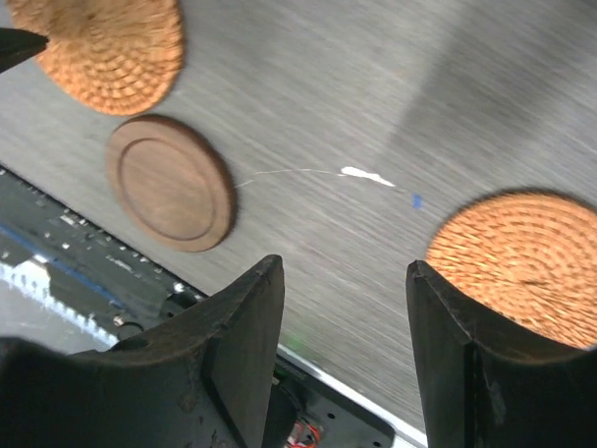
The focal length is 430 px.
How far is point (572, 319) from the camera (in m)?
0.22
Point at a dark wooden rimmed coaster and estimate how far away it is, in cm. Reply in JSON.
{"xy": [171, 182], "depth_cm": 26.0}
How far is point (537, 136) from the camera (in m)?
0.18
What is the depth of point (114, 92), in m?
0.23
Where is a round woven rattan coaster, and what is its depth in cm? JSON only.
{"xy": [526, 251], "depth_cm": 20.8}
